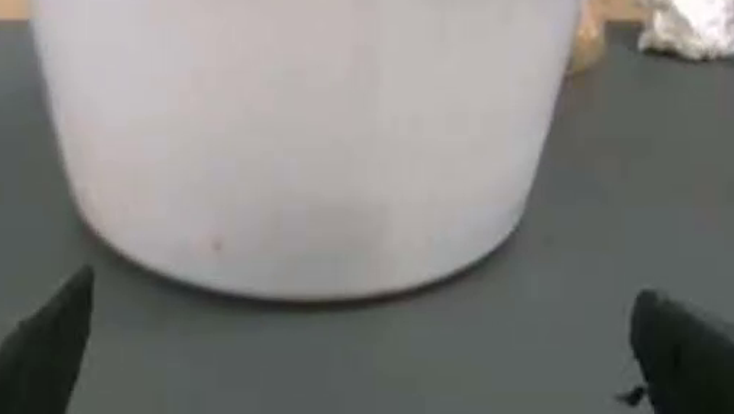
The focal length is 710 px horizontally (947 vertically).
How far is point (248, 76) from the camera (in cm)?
18.6
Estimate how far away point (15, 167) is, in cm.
29.2
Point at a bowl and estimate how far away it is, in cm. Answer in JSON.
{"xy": [306, 64], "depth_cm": 18.3}
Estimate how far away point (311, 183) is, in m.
0.20
